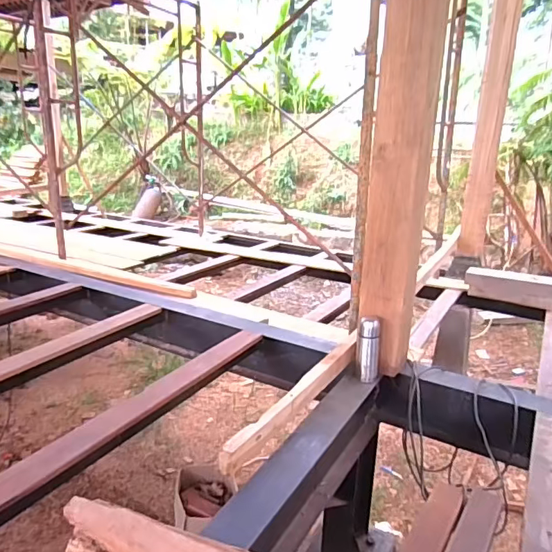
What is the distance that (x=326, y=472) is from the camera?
1.366m

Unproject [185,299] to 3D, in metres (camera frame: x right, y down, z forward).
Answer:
(-0.457, 0.117, 2.425)

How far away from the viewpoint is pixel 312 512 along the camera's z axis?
4.187ft

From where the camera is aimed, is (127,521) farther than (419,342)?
No

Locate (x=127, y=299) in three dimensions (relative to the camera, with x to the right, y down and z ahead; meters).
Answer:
(-0.767, 0.120, 2.488)

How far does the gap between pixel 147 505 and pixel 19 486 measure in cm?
138.8

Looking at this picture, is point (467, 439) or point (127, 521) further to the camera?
point (467, 439)

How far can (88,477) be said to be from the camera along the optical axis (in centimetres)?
242.5

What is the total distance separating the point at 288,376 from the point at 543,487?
1006mm

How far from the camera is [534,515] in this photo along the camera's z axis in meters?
1.009

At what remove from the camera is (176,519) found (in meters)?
2.086

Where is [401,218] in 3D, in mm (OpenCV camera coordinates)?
(373, -173, 1433)

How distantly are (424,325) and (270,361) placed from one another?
913mm

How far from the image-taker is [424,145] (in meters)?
1.398

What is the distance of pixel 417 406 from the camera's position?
1529mm

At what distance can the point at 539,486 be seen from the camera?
3.596 feet

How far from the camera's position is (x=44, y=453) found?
117.1 centimetres

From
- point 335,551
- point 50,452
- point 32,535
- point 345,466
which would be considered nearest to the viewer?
point 50,452

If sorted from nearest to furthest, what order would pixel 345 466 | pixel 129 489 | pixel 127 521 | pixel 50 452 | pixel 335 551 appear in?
pixel 127 521 → pixel 50 452 → pixel 345 466 → pixel 335 551 → pixel 129 489

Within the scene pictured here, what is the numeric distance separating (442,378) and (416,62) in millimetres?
982

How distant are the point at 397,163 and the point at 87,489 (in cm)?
216.5

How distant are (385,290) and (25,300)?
1793 millimetres

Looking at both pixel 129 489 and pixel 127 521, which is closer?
pixel 127 521
